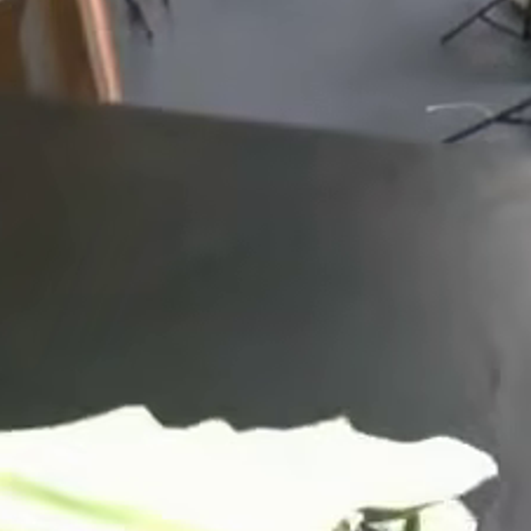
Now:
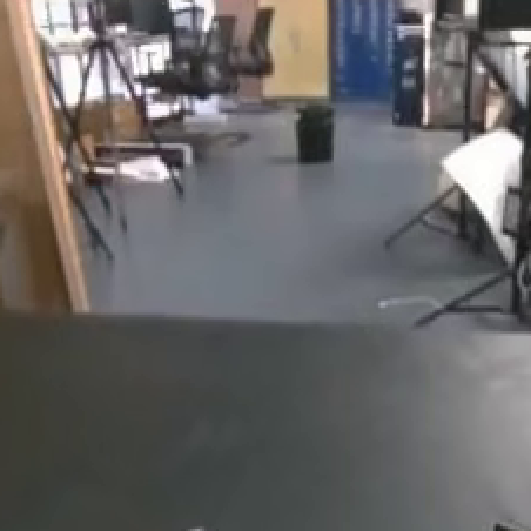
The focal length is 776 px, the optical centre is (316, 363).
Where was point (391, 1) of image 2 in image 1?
out of view
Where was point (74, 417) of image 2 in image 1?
[75, 213]
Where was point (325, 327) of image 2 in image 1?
[343, 136]
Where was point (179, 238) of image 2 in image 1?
[223, 18]
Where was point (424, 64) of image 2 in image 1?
out of view
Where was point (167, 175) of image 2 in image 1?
out of view
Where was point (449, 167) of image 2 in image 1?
out of view
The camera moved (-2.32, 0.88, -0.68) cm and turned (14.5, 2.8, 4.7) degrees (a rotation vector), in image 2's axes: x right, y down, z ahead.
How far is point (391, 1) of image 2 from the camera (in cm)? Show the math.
Same point in image 1: out of view, so can't triangulate
Estimated depth ≈ 677.2 cm
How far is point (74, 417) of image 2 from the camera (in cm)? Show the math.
Same point in image 1: (75, 213)
Lens distortion: small
With the camera's turn undone = (75, 213) rotated by (-14.5, -2.8, -4.7) degrees = (33, 432)
Disparity in x = 33 - 74 = -41 px
Pixels from centre = 33 - 316 = -283 px
Depth = (focal length × move right - pixels from centre × move ahead) / disparity = (776 × (-2.32) - (-283) × (-0.68)) / (-41) = (-1800.32 - 192.44) / (-41) = -1992.76 / (-41) = 48.6 cm
